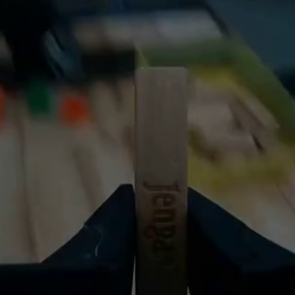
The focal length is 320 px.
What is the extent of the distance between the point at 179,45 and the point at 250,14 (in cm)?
234.0

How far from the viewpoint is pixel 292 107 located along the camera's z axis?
1.484 feet

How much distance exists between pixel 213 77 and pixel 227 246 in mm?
538

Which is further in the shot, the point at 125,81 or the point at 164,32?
the point at 164,32

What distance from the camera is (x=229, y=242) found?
69 mm

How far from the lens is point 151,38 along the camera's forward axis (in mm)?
628

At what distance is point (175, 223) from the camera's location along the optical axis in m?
0.085

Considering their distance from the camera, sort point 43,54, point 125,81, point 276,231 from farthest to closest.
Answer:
point 125,81, point 43,54, point 276,231

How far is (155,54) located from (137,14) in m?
0.203

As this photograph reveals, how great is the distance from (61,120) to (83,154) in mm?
73

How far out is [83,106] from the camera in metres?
0.473

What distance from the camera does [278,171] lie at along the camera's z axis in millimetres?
439

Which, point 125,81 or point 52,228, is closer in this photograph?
point 52,228

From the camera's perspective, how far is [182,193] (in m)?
0.087

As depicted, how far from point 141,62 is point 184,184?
46.0 centimetres

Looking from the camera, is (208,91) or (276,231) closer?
(276,231)

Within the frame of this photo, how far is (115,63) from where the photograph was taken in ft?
1.796

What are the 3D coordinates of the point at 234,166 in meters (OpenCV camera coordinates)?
(0.108, 0.024, 0.404)

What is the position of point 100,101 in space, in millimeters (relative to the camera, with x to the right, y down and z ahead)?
(-76, -74, 500)

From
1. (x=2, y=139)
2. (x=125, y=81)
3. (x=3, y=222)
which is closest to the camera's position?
(x=3, y=222)

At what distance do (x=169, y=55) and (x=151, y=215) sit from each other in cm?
49.8

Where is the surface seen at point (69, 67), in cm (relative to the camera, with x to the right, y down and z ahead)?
(-13.0, -13.2, 51.2)

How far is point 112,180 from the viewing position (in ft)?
1.335
